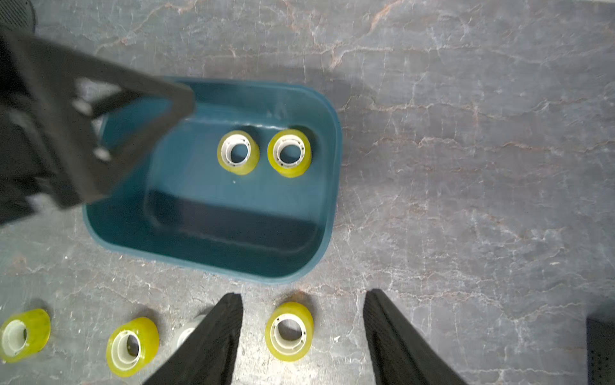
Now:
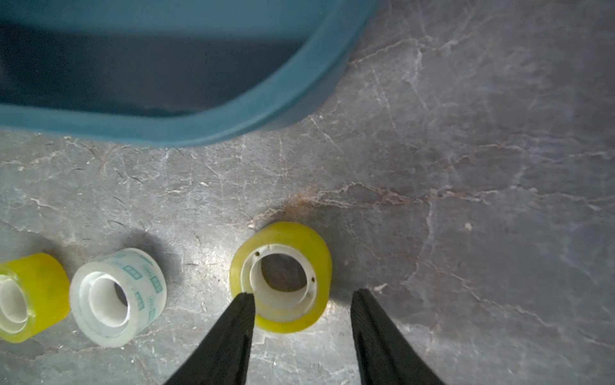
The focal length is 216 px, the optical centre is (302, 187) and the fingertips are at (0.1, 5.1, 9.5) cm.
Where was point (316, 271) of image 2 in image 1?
[306, 329]
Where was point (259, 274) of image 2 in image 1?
[278, 330]
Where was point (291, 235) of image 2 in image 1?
[295, 310]
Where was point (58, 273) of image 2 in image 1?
[156, 330]
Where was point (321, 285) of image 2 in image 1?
[308, 336]
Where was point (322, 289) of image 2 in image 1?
[308, 339]
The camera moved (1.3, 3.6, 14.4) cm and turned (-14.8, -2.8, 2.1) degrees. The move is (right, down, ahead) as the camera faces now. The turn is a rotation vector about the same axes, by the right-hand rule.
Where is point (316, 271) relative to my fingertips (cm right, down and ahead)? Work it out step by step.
Same point in image 1: (306, 329)
Lens distortion: small, but non-square pixels can throw off triangulation
Estimated depth ≈ 9.2 cm
Right of the camera ≈ 0.6 cm
Down from the camera ≈ 3.3 cm
Offset = (right, down, depth) − fingertips = (0.6, 3.3, 9.2) − (0.1, 5.1, 9.5) = (0.5, -1.8, -0.3) cm
Would the fingertips close on that exact spot? maybe
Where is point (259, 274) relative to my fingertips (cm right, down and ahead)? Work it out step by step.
Same point in image 1: (278, 330)
Lens distortion: small
Corrected for the turn = (278, 330) rotated by (14.8, 2.8, -2.1) degrees = (295, 260)
Shift in x = 295 − 259 = 36 px
Pixels from centre = 295 − 302 = -7 px
Depth = (focal length × move right − pixels from centre × move ahead) / shift = (216 × 1.3 − (-7) × 14.4) / 36 = (280.8 − (-100.8)) / 36 = 381.6 / 36 = 10.6 cm
Right of the camera ≈ -2.1 cm
Down from the camera ≈ 4.0 cm
Offset = (right, down, depth) − fingertips = (-2.1, 4.0, 10.6) − (0.1, 5.1, 9.5) = (-2.2, -1.1, 1.1) cm
Would the fingertips close on that exact spot? maybe
